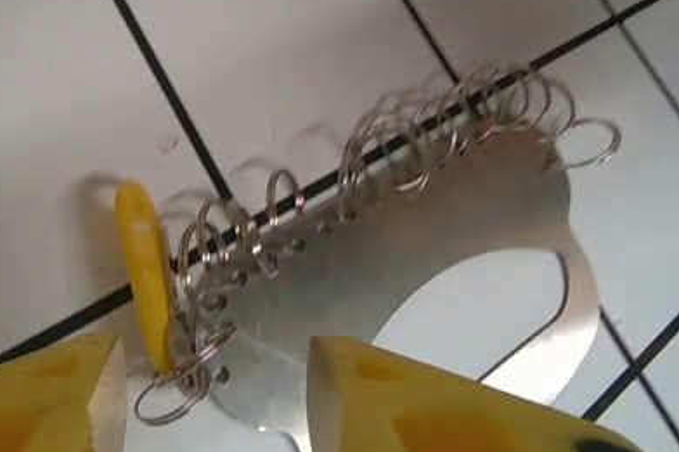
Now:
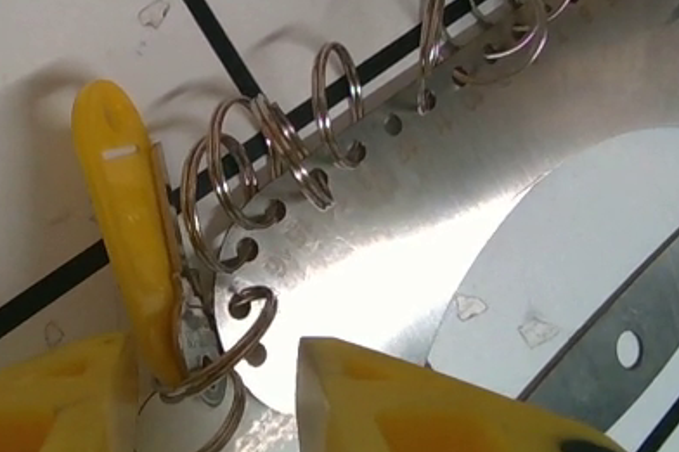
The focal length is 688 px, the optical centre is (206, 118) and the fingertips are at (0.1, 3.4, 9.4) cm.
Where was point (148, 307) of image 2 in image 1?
[155, 330]
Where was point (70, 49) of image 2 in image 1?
[112, 161]
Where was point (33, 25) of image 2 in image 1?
[92, 144]
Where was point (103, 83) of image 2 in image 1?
[133, 183]
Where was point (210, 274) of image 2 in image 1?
[194, 315]
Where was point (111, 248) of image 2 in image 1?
[135, 288]
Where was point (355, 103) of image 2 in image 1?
[299, 212]
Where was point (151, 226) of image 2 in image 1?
[159, 278]
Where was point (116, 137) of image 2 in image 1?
[141, 217]
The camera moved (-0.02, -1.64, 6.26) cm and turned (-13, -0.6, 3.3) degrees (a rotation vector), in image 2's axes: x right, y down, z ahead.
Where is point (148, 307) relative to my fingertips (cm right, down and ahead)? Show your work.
In image 1: (155, 330)
Lens distortion: small
With the camera's turn undone = (155, 330) rotated by (13, 0.6, -3.3) degrees = (172, 170)
Disparity in y = 170 − 307 = -137 px
Pixels from centre = 170 − 118 = 52 px
Depth = (focal length × move down − pixels from centre × move ahead) / disparity = (688 × (-1.64) − 52 × 6.26) / (-137) = (-1128.32 − 325.52) / (-137) = -1453.84 / (-137) = 10.6 cm
Right of the camera = (x − centre x) × depth / focal length = (148 − 206) × 10.6 / 688 = -0.9 cm
Down from the camera = (y − centre y) × depth / focal length = (307 − 118) × 10.6 / 688 = 2.9 cm
From the fingertips = (right, down, depth) − fingertips = (-0.9, 2.9, 10.6) − (0.1, 3.4, 9.4) = (-1.0, -0.5, 1.2) cm
Between the fingers? maybe
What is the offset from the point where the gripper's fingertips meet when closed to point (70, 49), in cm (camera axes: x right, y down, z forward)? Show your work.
In image 1: (112, 161)
Lens distortion: small
With the camera's turn undone = (112, 161) rotated by (13, 0.6, -3.3) degrees = (116, 9)
Disparity in x = 116 − 70 = 46 px
Pixels from centre = 116 − 206 = -90 px
Depth = (focal length × move right − pixels from centre × move ahead) / disparity = (688 × (-0.02) − (-90) × 6.26) / 46 = (-13.76 − (-563.4)) / 46 = 549.64 / 46 = 11.9 cm
Right of the camera = (x − centre x) × depth / focal length = (70 − 206) × 11.9 / 688 = -2.4 cm
Down from the camera = (y − centre y) × depth / focal length = (49 − 118) × 11.9 / 688 = -1.2 cm
From the fingertips = (right, down, depth) − fingertips = (-2.4, -1.2, 11.9) − (0.1, 3.4, 9.4) = (-2.5, -4.6, 2.5) cm
Between the fingers? no
